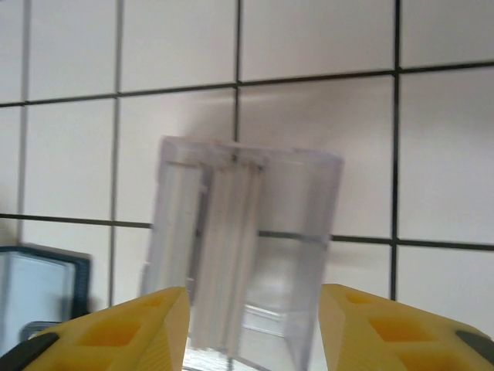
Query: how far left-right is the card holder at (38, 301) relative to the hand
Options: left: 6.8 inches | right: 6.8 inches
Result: left: 6.8 inches
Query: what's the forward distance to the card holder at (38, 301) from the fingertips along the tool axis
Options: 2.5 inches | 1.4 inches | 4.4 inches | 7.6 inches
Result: 4.4 inches
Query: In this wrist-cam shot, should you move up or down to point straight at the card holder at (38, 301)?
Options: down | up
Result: down
